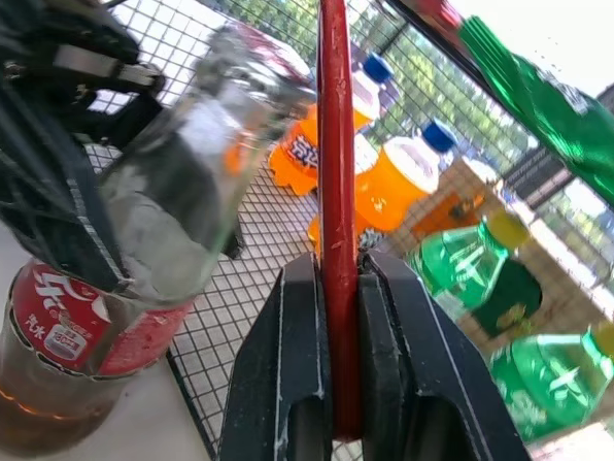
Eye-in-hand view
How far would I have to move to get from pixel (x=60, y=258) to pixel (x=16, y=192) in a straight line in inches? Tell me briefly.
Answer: Roughly 0.7 inches.
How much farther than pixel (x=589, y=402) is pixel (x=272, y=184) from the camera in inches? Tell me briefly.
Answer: Estimated 7.0 inches.
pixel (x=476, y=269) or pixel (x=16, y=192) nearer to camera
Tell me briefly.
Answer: It's pixel (x=16, y=192).
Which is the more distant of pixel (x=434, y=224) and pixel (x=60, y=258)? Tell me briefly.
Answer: Pixel (x=434, y=224) is further.
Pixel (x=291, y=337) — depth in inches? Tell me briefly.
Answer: The depth is 2.6 inches.
